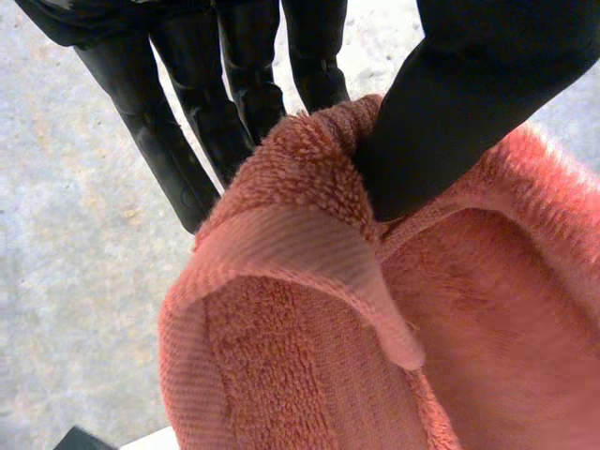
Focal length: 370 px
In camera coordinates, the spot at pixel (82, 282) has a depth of 0.660 metres.
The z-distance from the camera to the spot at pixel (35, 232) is 0.640 metres.
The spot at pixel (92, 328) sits 0.664 metres from the camera.
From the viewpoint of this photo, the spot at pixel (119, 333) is 0.676 metres away.
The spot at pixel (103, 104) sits 0.668 metres from the camera.
